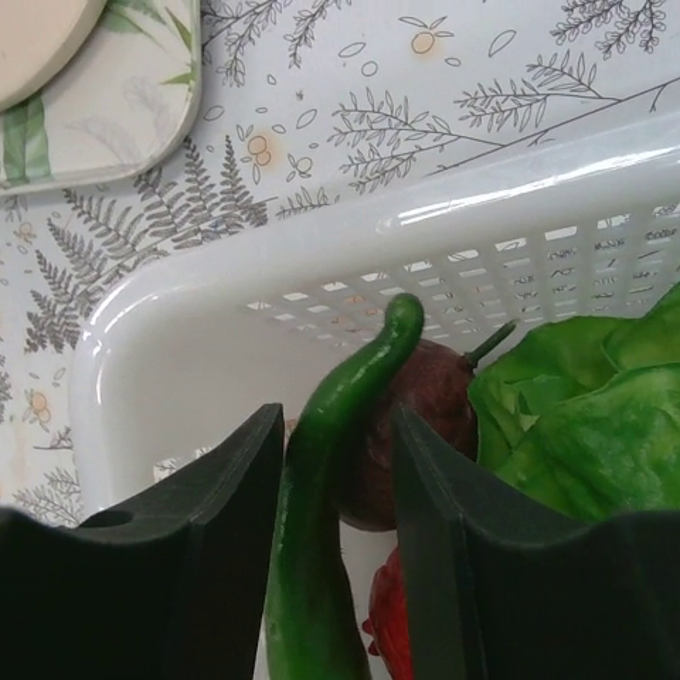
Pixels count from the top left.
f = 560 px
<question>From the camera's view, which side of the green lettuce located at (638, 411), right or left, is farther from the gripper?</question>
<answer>right</answer>
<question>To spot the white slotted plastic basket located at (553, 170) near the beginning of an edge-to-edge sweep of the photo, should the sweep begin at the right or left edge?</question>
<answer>right</answer>
